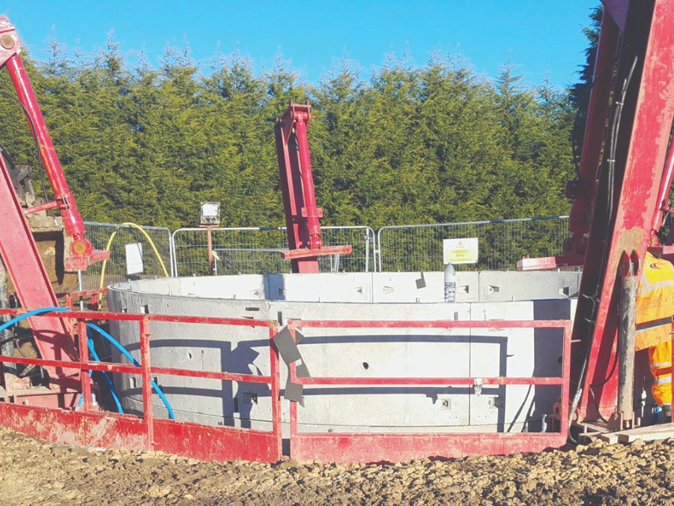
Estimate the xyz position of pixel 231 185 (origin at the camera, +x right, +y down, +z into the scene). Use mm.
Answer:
(-2683, -1726, 18119)

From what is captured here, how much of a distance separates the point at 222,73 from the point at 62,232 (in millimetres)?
8817

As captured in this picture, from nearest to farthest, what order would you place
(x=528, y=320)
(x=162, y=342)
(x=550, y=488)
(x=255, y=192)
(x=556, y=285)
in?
1. (x=550, y=488)
2. (x=528, y=320)
3. (x=162, y=342)
4. (x=556, y=285)
5. (x=255, y=192)

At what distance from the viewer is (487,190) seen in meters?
17.6

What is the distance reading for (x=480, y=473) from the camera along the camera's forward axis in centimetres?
511

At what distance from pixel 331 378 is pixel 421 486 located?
121 centimetres

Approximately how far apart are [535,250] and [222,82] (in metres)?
10.4

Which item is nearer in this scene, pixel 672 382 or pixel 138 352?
pixel 672 382

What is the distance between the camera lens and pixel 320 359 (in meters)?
6.26

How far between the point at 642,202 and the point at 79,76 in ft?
56.1

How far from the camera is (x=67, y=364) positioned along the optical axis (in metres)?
6.68

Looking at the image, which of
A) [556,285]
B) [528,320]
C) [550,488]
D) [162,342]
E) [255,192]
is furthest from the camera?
[255,192]

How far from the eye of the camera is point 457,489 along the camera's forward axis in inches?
189

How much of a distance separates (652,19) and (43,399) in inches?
273

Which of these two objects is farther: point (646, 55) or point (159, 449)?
point (159, 449)

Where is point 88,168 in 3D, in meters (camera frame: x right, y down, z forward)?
(-6.16, -2.10, 17.80)

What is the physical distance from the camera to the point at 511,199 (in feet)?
57.7

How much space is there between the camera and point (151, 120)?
18220 millimetres

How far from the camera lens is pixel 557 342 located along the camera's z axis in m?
6.09

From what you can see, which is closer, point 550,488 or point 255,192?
point 550,488

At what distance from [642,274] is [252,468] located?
12.2 ft

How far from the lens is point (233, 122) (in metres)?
18.7

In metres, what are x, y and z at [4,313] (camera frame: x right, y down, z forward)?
(-3.37, 0.62, 7.31)
